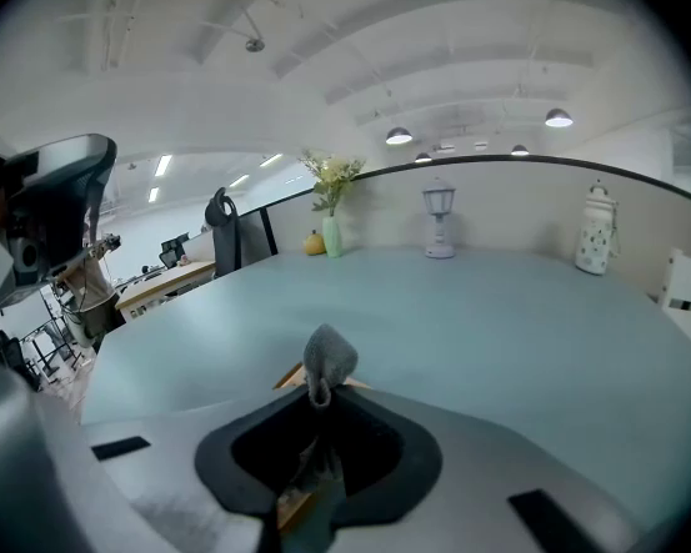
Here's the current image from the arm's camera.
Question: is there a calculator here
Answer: No.

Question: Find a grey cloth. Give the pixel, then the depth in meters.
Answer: [330, 353], 0.097 m

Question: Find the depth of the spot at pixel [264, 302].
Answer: 0.351 m.

